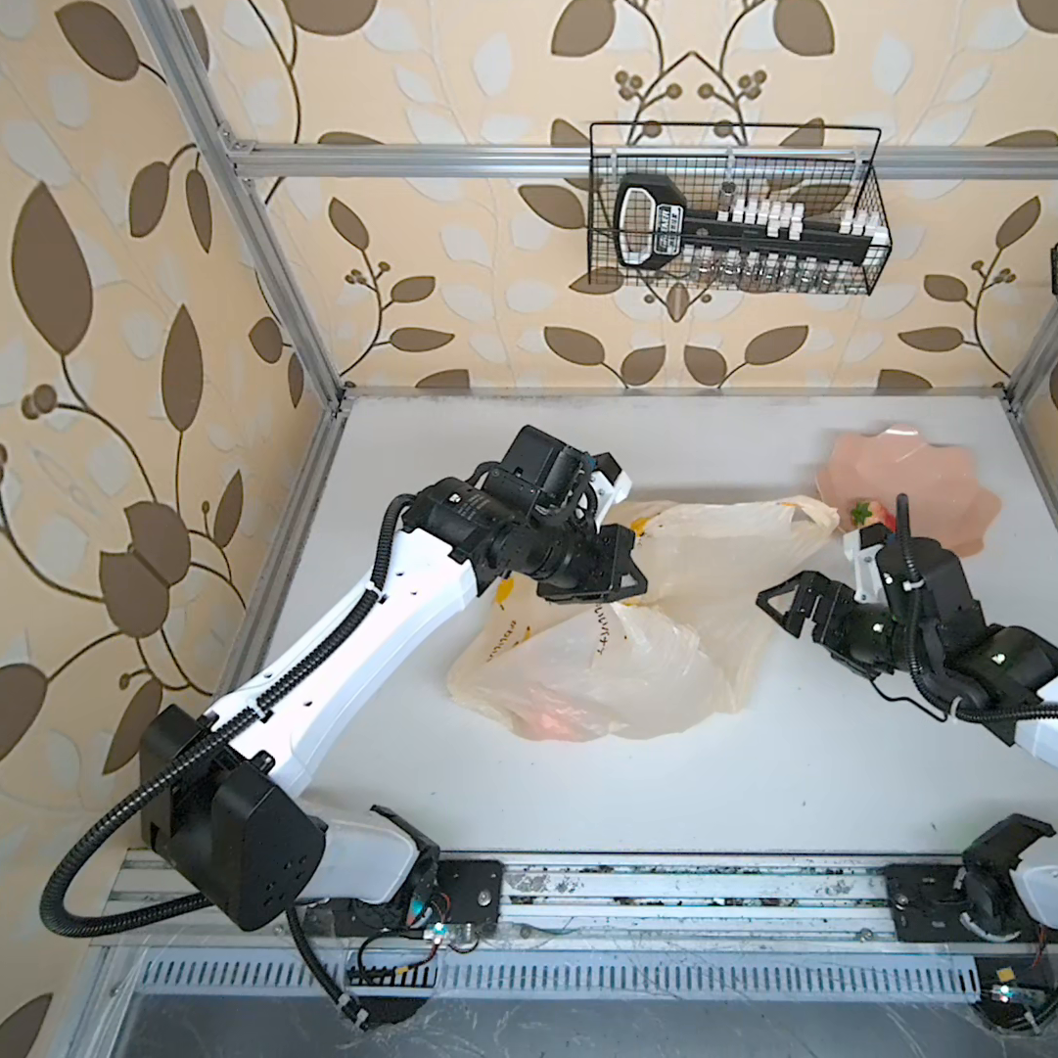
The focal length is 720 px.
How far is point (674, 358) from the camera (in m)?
1.210
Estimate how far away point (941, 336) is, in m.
1.170
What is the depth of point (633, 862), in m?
0.783
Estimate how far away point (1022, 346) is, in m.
1.185
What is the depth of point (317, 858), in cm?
46.4
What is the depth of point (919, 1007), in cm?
70.0
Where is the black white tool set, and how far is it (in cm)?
(715, 241), 85.4 cm
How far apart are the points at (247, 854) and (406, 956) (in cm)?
46.2
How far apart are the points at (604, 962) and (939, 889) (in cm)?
35.5
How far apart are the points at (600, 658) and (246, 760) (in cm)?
38.7
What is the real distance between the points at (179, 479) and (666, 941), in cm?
75.7
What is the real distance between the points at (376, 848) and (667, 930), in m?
0.340
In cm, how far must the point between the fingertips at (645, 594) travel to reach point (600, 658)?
8.1
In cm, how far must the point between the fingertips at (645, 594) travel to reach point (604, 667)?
8.8
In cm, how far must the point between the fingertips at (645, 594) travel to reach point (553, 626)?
11.0
